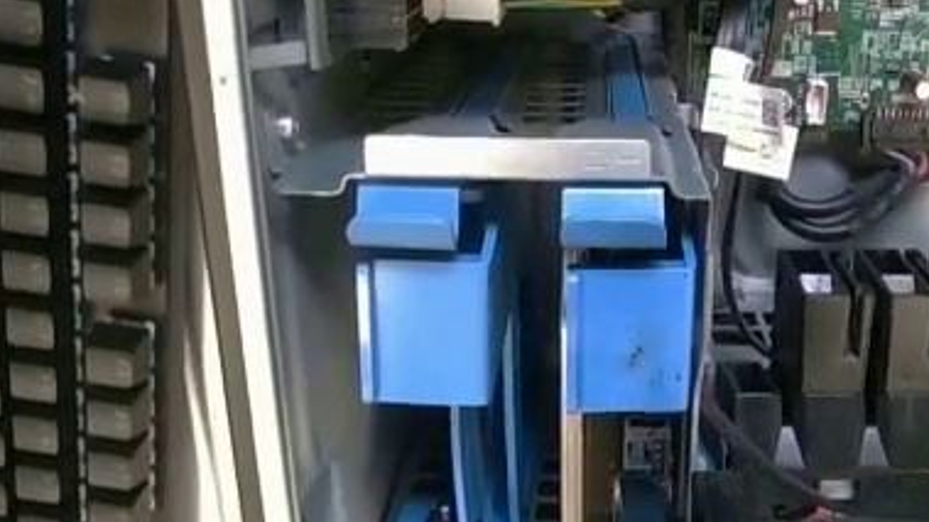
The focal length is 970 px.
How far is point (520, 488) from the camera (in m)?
0.22
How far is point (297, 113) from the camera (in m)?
0.17
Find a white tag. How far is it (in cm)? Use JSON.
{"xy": [756, 155], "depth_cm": 23.4}
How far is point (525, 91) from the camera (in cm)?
20.5
